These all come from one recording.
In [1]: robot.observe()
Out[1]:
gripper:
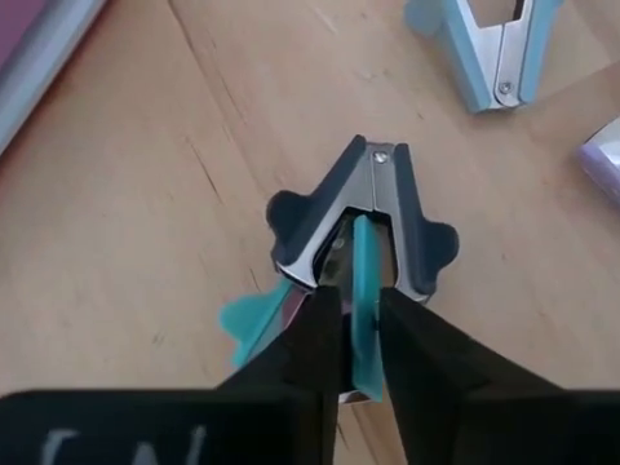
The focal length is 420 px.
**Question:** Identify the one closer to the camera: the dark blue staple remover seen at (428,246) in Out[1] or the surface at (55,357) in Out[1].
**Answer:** dark blue staple remover seen at (428,246) in Out[1]

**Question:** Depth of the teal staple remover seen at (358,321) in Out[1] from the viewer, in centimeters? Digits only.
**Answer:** 10.5

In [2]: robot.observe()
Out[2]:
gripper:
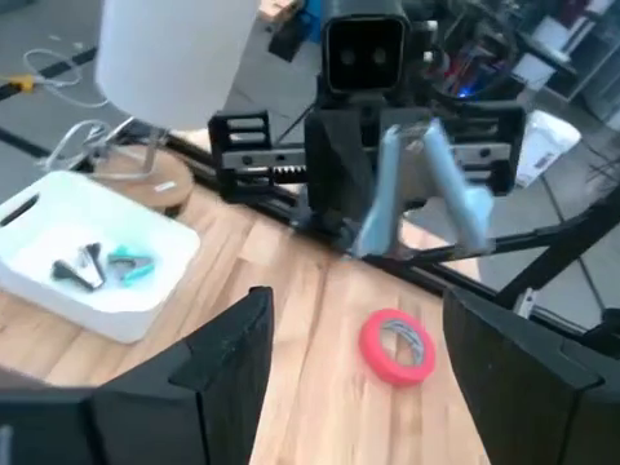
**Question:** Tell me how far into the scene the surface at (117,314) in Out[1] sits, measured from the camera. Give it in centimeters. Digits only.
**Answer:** 14.6

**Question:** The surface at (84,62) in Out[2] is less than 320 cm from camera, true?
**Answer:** Yes.

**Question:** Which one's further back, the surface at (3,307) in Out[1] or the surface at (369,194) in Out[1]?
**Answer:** surface at (3,307) in Out[1]

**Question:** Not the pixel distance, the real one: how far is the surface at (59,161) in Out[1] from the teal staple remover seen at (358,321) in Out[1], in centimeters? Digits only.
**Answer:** 12.8

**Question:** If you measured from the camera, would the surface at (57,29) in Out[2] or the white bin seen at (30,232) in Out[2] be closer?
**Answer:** white bin seen at (30,232) in Out[2]

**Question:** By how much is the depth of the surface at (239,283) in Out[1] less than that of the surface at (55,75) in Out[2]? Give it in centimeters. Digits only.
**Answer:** 204.7

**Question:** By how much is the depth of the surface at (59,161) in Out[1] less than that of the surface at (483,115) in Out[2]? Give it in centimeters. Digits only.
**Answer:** 8.6

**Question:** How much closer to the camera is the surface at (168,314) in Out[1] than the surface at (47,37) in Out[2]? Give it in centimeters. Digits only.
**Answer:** 224.9

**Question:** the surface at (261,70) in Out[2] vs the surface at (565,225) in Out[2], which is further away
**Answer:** surface at (261,70) in Out[2]

